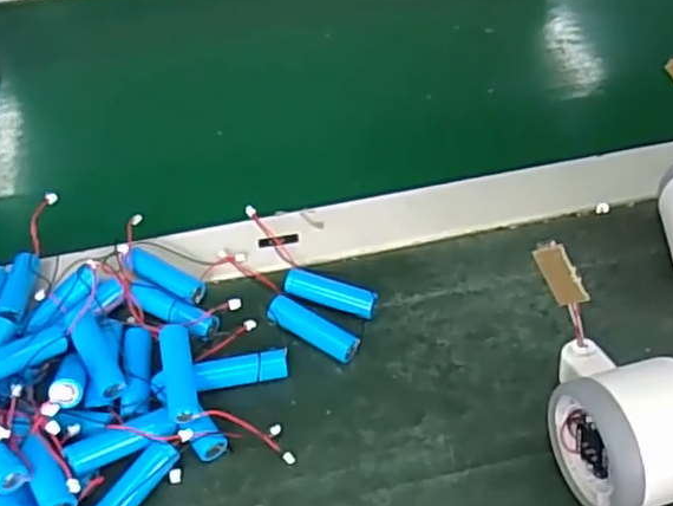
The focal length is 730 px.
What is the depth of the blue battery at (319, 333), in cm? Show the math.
Endpoints: (270, 303), (355, 353)
Real size ≈ 5.1 cm
Size in pixels = √((355 − 270)² + (353 − 303)²) = 99 px
Depth = focal length × real size ÷ size in pixels = 730 × 5.1 ÷ 99 = 37.6 cm
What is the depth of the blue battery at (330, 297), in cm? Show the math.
Endpoints: (284, 279), (374, 308)
Real size ≈ 5.1 cm
Size in pixels = √((374 − 284)² + (308 − 279)²) = 95 px
Depth = focal length × real size ÷ size in pixels = 730 × 5.1 ÷ 95 = 39.2 cm
